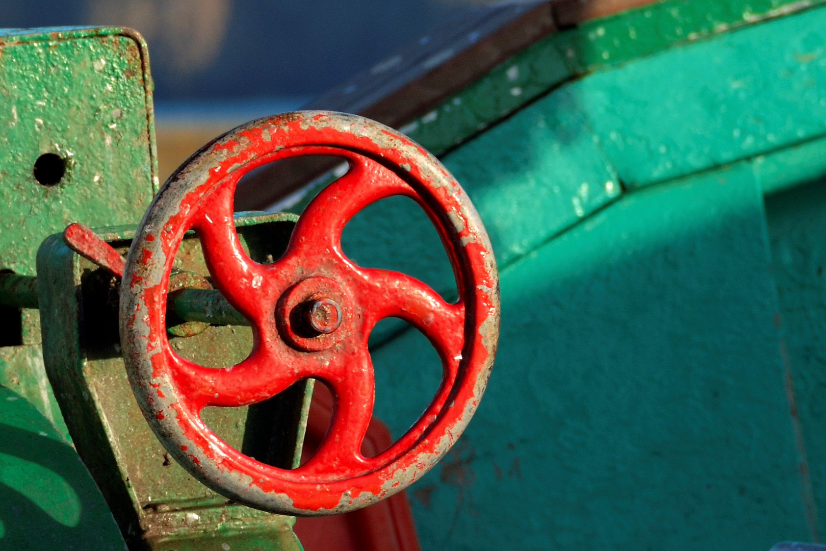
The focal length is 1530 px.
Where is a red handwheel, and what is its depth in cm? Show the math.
Location: (309, 313)
Opposite edges: (276, 511), (342, 115)
Size in pixels = √((342 − 276)² + (511 − 115)²) = 401 px
Physical size ≈ 20.0 cm
Distance = focal length × physical size / size in pixels = 1530 × 20.0 / 401 = 76.3 cm
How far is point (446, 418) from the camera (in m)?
0.79
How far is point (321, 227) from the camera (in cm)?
77.3
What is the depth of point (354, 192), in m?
0.78
